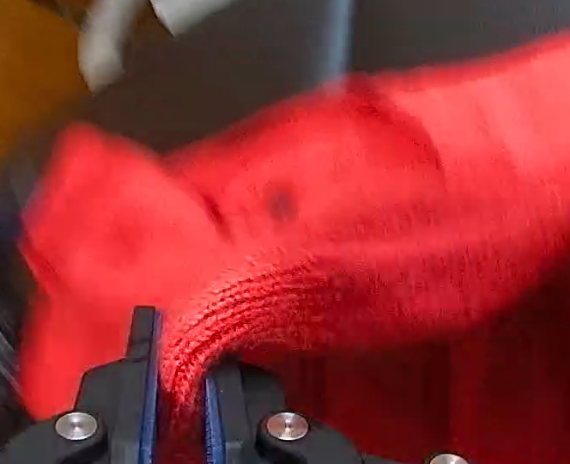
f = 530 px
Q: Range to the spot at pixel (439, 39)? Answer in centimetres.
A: approx. 24.0 centimeters
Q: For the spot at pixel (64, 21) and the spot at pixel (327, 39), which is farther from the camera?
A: the spot at pixel (64, 21)
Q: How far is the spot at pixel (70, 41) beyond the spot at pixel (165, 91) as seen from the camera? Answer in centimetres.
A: approx. 74.2 centimeters
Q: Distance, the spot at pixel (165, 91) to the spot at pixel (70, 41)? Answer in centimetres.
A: approx. 92.4 centimeters
